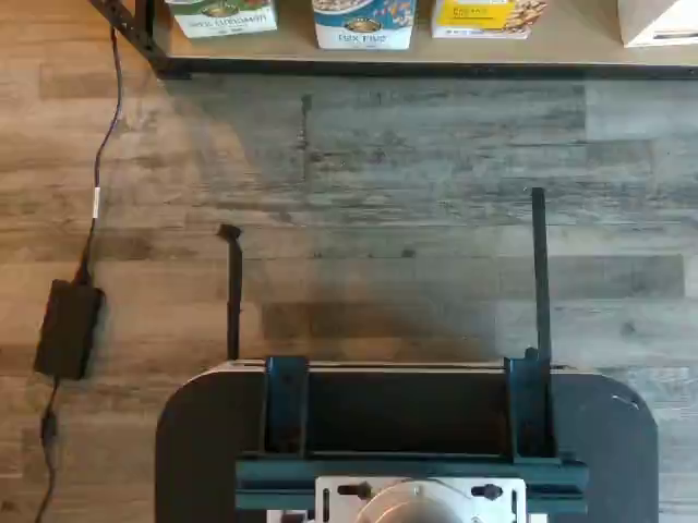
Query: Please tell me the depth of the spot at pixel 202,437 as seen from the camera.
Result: 66.3 centimetres
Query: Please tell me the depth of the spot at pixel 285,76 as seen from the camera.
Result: 99.5 centimetres
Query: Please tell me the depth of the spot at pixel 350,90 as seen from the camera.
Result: 99.3 centimetres
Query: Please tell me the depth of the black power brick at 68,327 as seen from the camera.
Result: 98.9 centimetres
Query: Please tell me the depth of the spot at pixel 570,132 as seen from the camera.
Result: 98.5 centimetres
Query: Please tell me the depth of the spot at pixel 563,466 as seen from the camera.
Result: 56.9 centimetres
